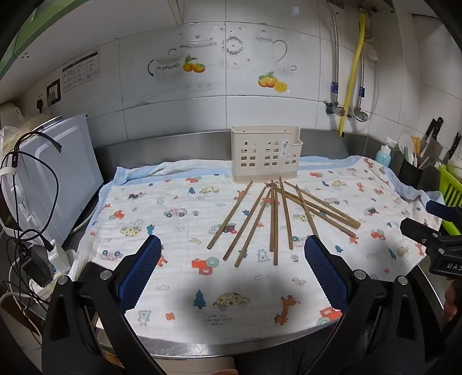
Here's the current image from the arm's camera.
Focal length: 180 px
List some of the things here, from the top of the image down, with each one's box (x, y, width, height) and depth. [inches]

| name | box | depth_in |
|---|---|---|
| beige plastic basket | [231, 125, 72, 58] | 17.4 |
| white patterned cloth | [73, 157, 367, 187] | 8.7 |

